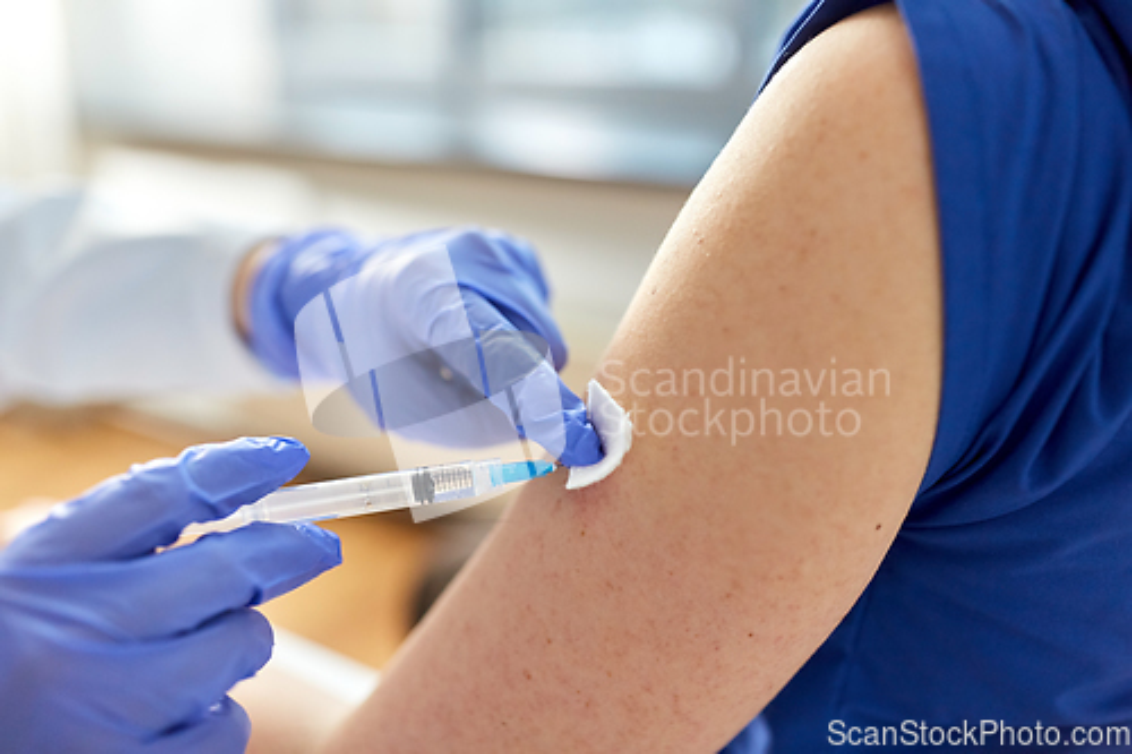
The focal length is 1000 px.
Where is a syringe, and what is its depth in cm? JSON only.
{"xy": [376, 494], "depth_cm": 28.7}
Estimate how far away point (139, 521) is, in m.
0.27
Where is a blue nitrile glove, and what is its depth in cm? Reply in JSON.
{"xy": [431, 324], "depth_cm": 33.4}
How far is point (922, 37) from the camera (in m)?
0.23
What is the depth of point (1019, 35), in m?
0.23
